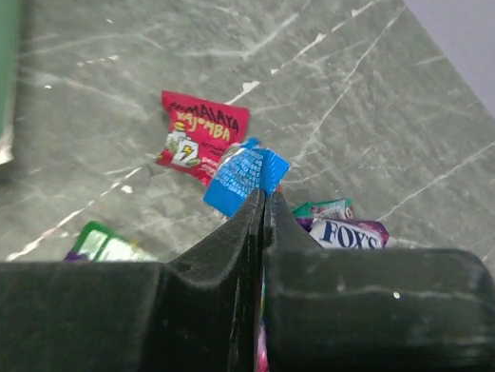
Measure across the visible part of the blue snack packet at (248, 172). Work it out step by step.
Physical span ≈ 3.7 cm
Opposite edges: (222, 212), (265, 148)
Apparent span = √((265 - 222)² + (212 - 148)²) = 77 px
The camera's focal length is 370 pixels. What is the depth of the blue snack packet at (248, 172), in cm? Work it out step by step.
Distance from the camera = focal length · physical span / apparent span = 370 · 3.7 / 77 = 17.8 cm
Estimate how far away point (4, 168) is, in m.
0.301
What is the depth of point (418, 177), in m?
0.462
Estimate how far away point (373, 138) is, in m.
0.451
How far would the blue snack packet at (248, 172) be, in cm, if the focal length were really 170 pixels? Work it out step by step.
Distance from the camera = focal length · physical span / apparent span = 170 · 3.7 / 77 = 8.2 cm
